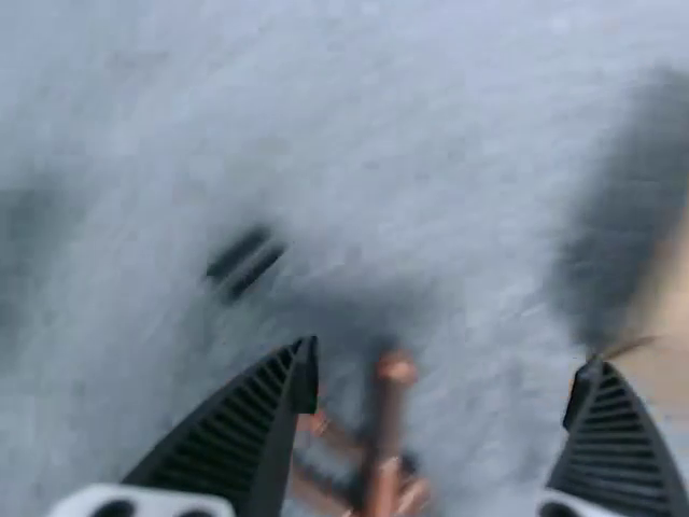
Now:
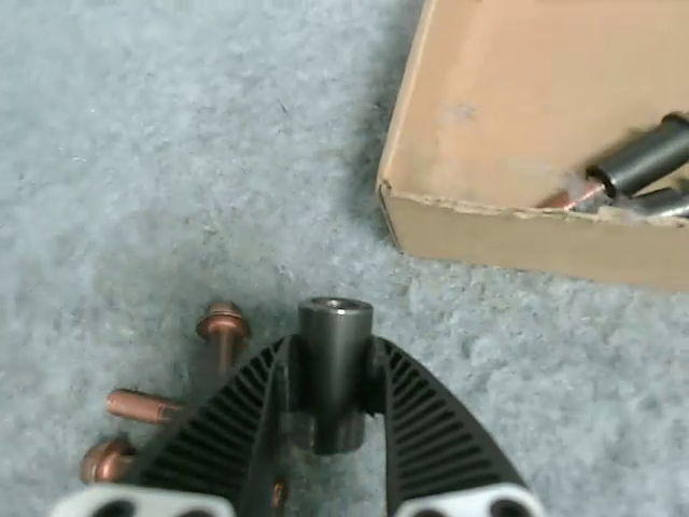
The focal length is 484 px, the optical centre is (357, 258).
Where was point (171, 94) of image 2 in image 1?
[397, 92]
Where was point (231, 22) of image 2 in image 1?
[477, 34]
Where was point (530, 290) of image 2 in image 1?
out of view
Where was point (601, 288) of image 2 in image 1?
out of view
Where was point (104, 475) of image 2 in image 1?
hidden
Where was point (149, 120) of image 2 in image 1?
[368, 111]
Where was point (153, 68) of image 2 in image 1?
[383, 53]
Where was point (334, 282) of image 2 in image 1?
[519, 370]
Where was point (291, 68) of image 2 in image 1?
[529, 115]
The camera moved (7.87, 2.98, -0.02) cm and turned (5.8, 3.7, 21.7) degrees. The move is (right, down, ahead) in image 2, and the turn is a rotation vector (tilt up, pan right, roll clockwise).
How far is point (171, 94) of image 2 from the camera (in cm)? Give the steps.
In image 1: (397, 92)
Lens distortion: small
Without the rotation = (397, 92) rotated by (-5.8, -3.7, -21.7) degrees = (312, 147)
Disparity in x = 312 − 171 = 141 px
Pixels from centre = 312 − 357 = -45 px
Depth = (focal length × move right − pixels from centre × move ahead) / disparity = (484 × 7.87 − (-45) × (-0.02)) / 141 = (3809.08 − 0.9) / 141 = 3808.18 / 141 = 27.0 cm
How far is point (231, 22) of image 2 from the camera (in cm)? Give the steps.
In image 1: (477, 34)
Lens distortion: small
Without the rotation = (477, 34) rotated by (-5.8, -3.7, -21.7) degrees = (363, 71)
Disparity in x = 363 − 231 = 132 px
Pixels from centre = 363 − 357 = 6 px
Depth = (focal length × move right − pixels from centre × move ahead) / disparity = (484 × 7.87 − 6 × (-0.02)) / 132 = (3809.08 − (-0.12)) / 132 = 3809.2 / 132 = 28.9 cm
